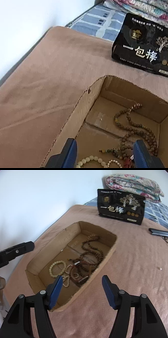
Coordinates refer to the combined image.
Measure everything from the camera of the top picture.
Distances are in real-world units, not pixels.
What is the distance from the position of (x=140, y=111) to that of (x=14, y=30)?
353 millimetres

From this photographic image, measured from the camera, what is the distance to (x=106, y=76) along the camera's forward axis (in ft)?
0.986

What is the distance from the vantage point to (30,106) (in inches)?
11.47

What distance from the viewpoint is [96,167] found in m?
0.219

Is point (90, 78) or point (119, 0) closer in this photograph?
point (90, 78)

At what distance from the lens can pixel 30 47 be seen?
438mm

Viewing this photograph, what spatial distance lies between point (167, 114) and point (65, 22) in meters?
0.560

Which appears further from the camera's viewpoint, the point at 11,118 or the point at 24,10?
the point at 24,10

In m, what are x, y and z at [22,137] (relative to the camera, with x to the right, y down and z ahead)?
(-0.110, 0.089, 0.240)

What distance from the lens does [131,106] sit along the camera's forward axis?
31.1 cm

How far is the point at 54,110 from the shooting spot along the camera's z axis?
0.293m

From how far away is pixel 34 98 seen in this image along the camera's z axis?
30.6cm

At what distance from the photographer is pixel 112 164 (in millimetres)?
225

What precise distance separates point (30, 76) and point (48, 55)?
0.313 feet

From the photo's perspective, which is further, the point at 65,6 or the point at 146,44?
the point at 65,6

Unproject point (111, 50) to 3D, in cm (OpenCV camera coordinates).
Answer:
(8.9, -11.1, 49.1)

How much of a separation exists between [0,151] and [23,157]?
0.045 meters
